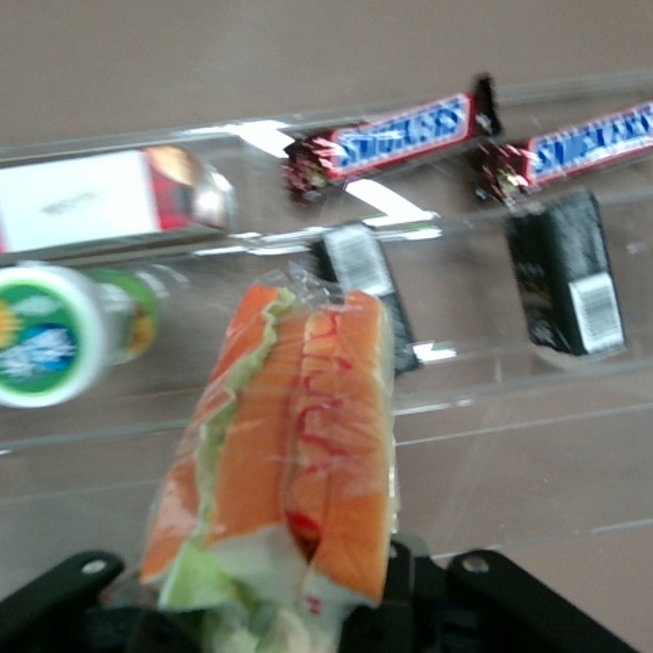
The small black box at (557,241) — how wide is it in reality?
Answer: 1.8 in
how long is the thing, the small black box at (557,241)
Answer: 2.8 in
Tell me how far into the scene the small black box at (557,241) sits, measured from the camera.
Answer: 9.3 in
